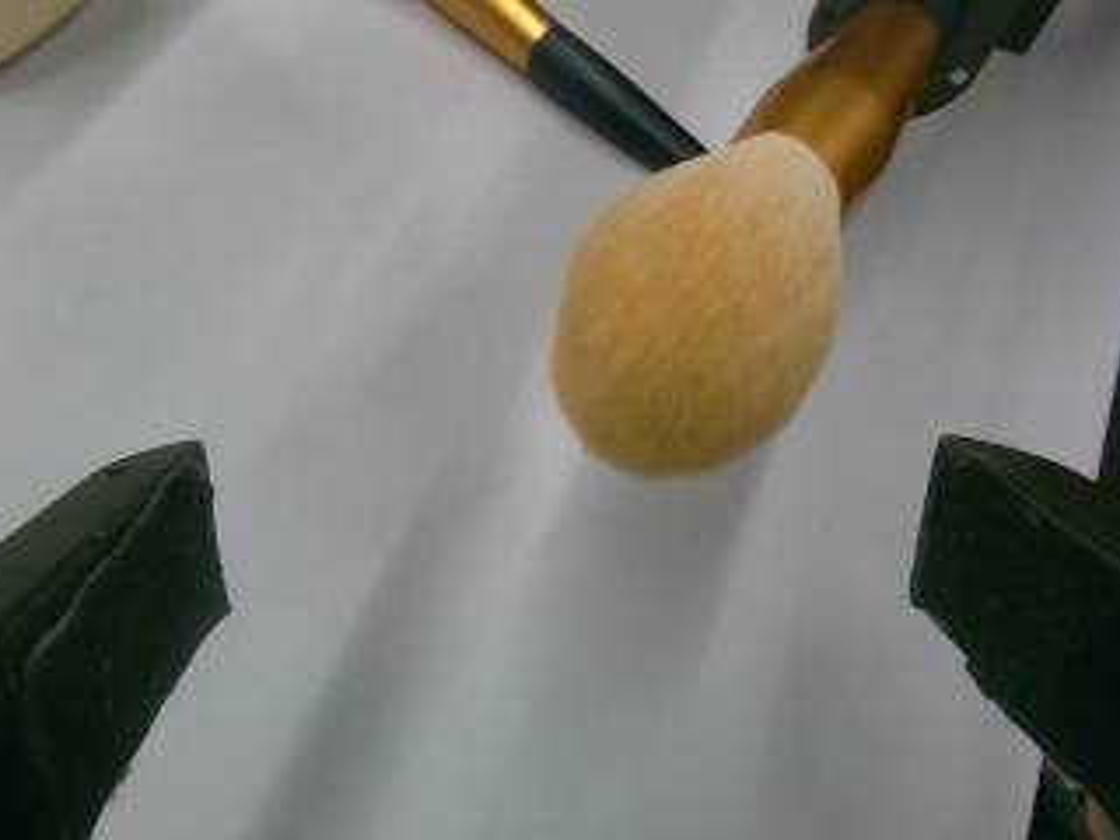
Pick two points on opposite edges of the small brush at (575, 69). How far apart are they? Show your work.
True size ≈ 1.6 cm
Opposite edges: (554, 96), (591, 50)
Apparent size = √((591 − 554)² + (96 − 50)²) = 59 px
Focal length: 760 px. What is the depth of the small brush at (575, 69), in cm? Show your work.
Distance from the camera = focal length × true size ÷ apparent size = 760 × 1.6 ÷ 59 = 20.6 cm
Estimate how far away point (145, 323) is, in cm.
18.3
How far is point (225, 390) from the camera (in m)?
0.179
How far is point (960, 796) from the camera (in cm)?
16.1
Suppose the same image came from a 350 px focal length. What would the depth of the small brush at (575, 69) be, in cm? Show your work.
Distance from the camera = focal length × true size ÷ apparent size = 350 × 1.6 ÷ 59 = 9.5 cm
